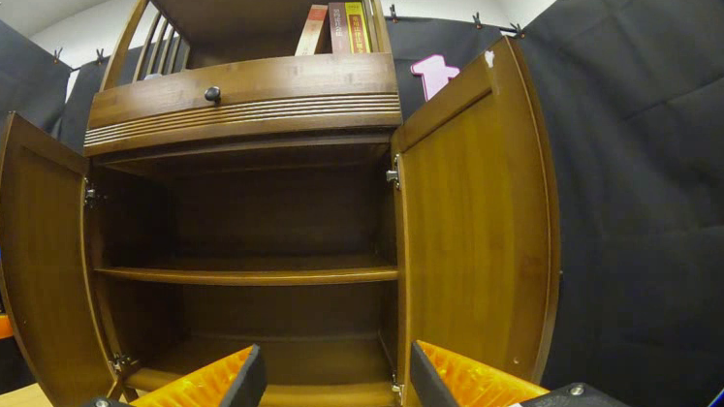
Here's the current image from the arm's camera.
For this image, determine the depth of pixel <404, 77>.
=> 1076 mm
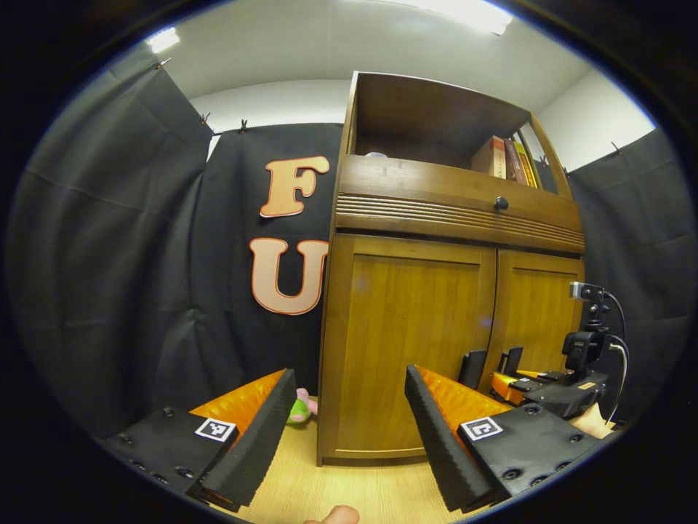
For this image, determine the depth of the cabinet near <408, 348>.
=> 331 mm
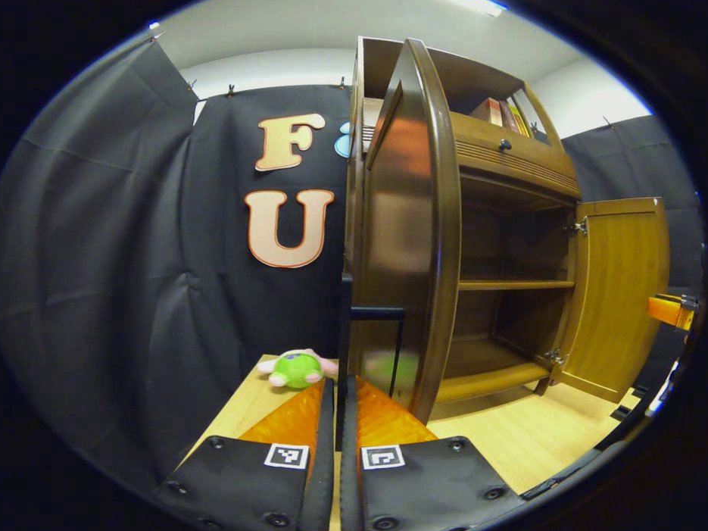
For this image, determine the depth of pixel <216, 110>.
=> 804 mm
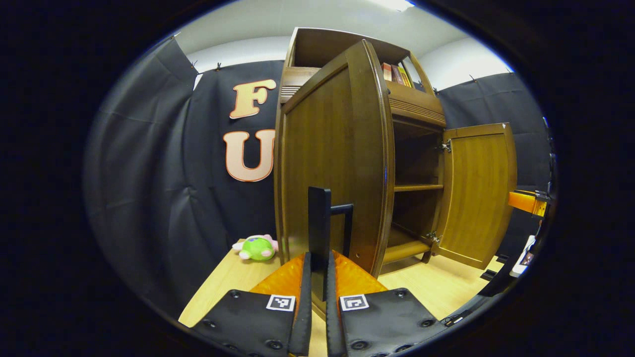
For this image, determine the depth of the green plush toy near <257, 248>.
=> 580 mm
